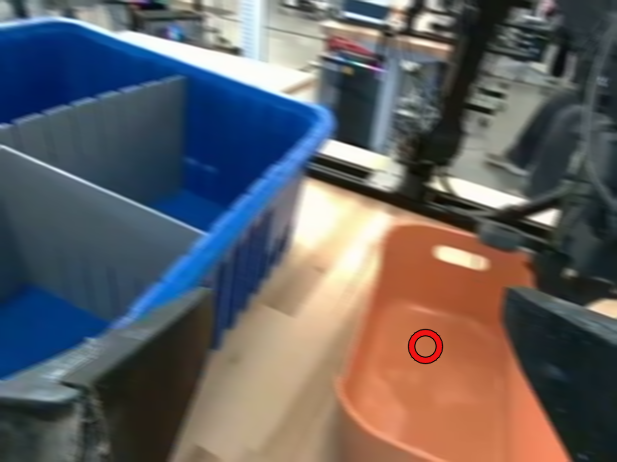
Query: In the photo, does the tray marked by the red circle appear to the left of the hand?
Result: no
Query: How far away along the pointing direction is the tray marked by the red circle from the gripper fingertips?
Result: approximately 0.327 meters
